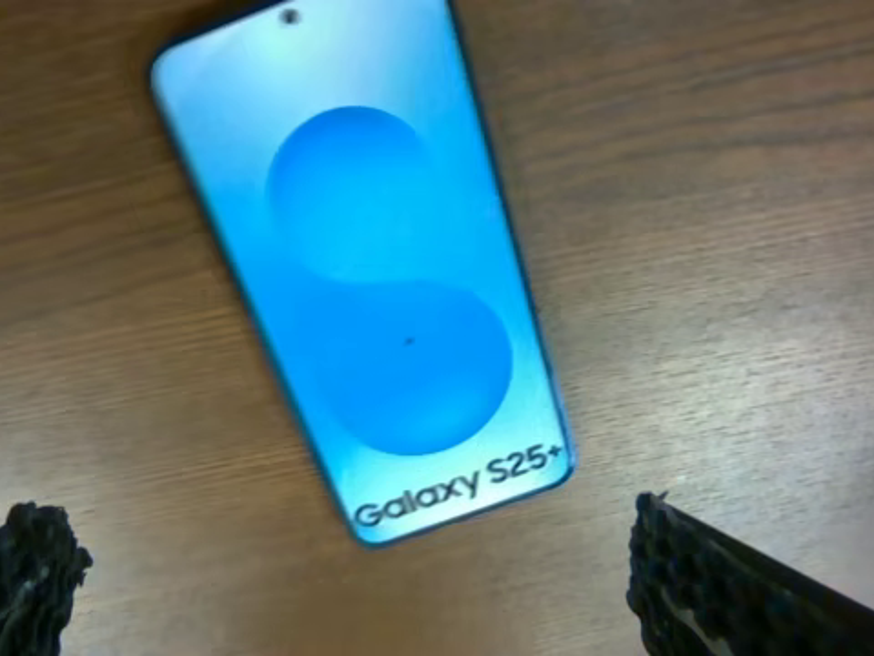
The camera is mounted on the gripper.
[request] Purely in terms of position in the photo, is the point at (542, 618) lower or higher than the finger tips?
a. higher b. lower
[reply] b
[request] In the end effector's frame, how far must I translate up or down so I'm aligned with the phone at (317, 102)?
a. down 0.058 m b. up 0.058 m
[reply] b
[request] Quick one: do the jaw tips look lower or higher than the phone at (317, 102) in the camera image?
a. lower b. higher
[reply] a
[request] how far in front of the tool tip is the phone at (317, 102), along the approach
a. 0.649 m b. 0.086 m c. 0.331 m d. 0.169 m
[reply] b
